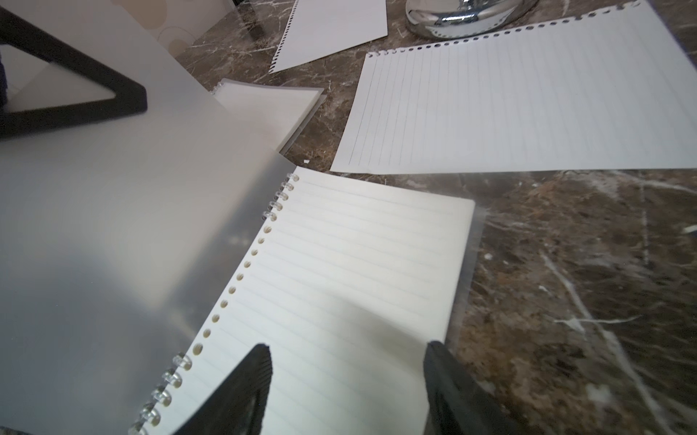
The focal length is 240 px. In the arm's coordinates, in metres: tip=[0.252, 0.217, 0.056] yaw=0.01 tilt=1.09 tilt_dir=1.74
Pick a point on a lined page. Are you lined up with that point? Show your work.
Lined page: pixel (342, 284)
Spot straight below the gripper: (373, 367)
Gap right in the picture ≈ -0.017 m
Gap up in the picture ≈ 0.043 m
Picture right, in the arm's axes = (cos(yaw), sin(yaw)) = (cos(0.01), sin(0.01)) = (1.000, 0.010)
Picture up, in the arm's axes = (-sin(yaw), cos(yaw)) = (-0.010, 1.000)
Move = gap right × picture right + gap up × picture up = -0.017 × (1.000, 0.010) + 0.043 × (-0.010, 1.000) = (-0.017, 0.043) m
Goal = tip + move = (0.252, 0.217) + (-0.017, 0.043) = (0.235, 0.260) m
Distance to move = √((-0.017)² + 0.043²) = 0.046 m
Lined up (within 0.02 m)? 0.046 ≥ 0.02, so no
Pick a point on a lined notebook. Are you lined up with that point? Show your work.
Lined notebook: pixel (562, 94)
Spot straight below the gripper: (373, 367)
Gap right in the picture ≈ 0.158 m
Gap up in the picture ≈ 0.168 m
Picture right, in the arm's axes = (cos(yaw), sin(yaw)) = (cos(0.01), sin(0.01)) = (1.000, 0.010)
Picture up, in the arm's axes = (-sin(yaw), cos(yaw)) = (-0.010, 1.000)
Move = gap right × picture right + gap up × picture up = 0.158 × (1.000, 0.010) + 0.168 × (-0.010, 1.000) = (0.156, 0.170) m
Goal = tip + move = (0.252, 0.217) + (0.156, 0.170) = (0.408, 0.387) m
Distance to move = √(0.156² + 0.170²) = 0.231 m
Lined up (within 0.02 m)? 0.231 ≥ 0.02, so no
